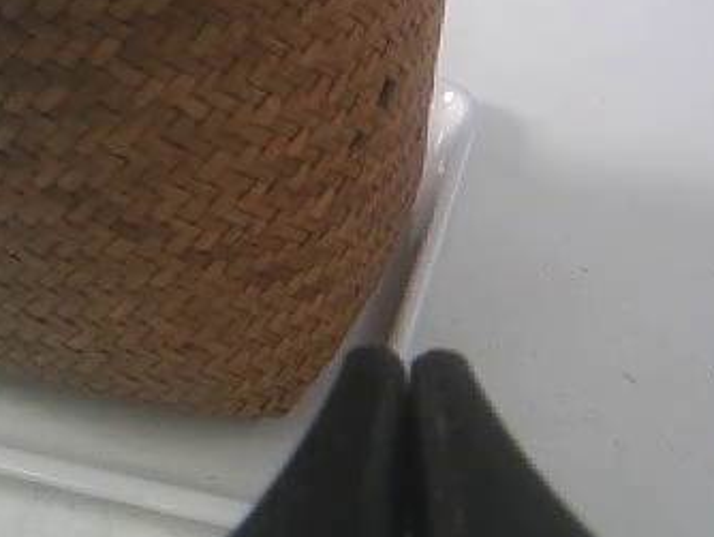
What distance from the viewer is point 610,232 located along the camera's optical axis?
42.6 centimetres

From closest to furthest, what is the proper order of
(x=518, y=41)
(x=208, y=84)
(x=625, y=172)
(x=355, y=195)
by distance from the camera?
(x=208, y=84) → (x=355, y=195) → (x=625, y=172) → (x=518, y=41)

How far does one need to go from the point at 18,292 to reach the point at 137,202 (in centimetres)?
5.3

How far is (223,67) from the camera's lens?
24.8 cm

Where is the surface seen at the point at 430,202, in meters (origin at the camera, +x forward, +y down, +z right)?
(0.436, -0.027, 0.031)

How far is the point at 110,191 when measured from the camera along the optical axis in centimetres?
26.8

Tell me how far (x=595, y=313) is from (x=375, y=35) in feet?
0.524

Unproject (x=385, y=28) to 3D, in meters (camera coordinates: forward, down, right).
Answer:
(0.281, -0.065, 0.008)

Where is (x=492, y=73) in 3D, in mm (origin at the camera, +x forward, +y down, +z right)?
(527, -99, 69)

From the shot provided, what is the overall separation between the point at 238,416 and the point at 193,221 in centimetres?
7.8

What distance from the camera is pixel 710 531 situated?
1.035 ft

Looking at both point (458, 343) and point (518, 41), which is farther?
point (518, 41)

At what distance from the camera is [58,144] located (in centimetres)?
25.8

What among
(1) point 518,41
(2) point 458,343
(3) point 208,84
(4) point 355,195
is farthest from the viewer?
(1) point 518,41

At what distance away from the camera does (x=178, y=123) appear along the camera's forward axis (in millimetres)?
255

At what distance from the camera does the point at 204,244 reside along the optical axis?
0.285 metres

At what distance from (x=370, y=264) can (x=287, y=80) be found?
0.323 feet

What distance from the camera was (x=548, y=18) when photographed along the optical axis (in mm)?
580

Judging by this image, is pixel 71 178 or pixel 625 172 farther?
pixel 625 172

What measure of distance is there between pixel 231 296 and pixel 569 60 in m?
0.306

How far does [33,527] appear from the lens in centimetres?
31.1

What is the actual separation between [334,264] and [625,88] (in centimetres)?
26.4

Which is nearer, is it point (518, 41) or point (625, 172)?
point (625, 172)
